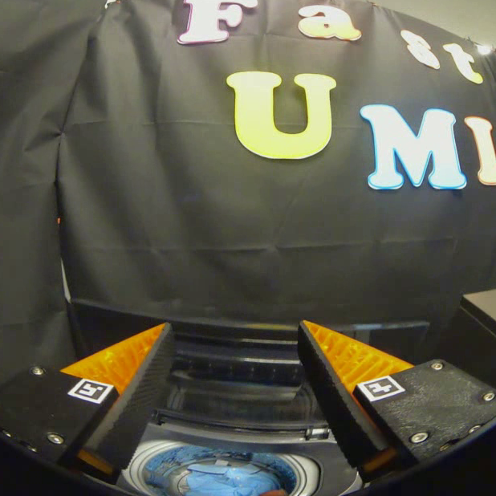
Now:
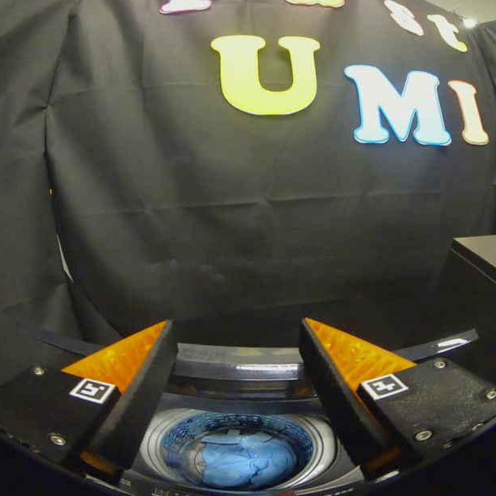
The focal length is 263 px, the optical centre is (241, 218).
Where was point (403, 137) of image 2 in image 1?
[418, 182]
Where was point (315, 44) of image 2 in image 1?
[331, 82]
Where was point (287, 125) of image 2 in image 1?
[300, 170]
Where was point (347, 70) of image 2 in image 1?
[363, 110]
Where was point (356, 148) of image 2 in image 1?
[370, 194]
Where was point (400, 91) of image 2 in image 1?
[415, 131]
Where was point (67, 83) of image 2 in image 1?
[82, 110]
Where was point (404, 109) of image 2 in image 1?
[420, 151]
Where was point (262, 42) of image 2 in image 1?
[277, 80]
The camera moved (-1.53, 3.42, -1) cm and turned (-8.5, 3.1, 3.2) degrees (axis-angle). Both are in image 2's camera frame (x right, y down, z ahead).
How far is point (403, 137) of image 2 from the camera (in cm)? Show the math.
Match in image 1: (418, 182)
Lens distortion: too large to triangulate
Depth ≈ 68.3 cm
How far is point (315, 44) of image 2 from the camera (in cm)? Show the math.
Match in image 1: (331, 82)
Lens distortion: too large to triangulate
Depth ≈ 63.4 cm
